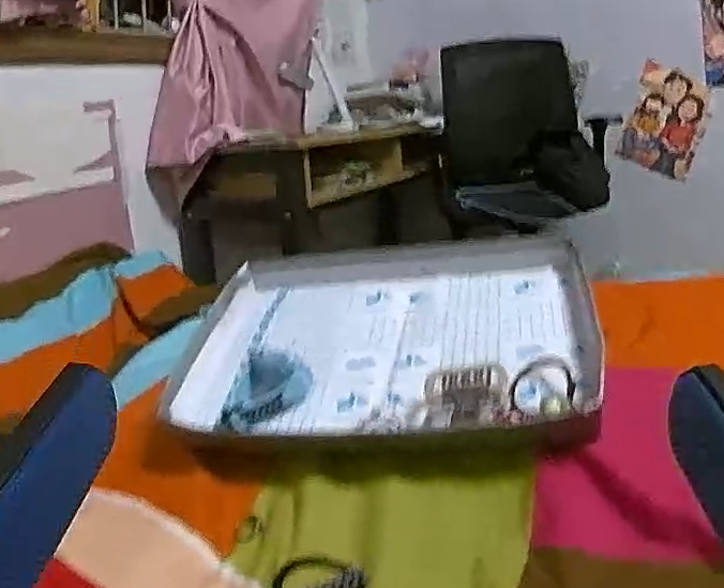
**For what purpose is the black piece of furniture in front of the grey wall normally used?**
It is a chair, which is normally used for sitting.

**What's the camera's distance to the spot at (465, 386)?**
0.48 metres

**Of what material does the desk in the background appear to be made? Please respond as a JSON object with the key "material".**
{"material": "wood"}

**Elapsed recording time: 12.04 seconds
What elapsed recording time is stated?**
The stated elapsed recording time is 12.04 seconds.

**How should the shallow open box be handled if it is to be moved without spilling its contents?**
Keep it level and move slowly.

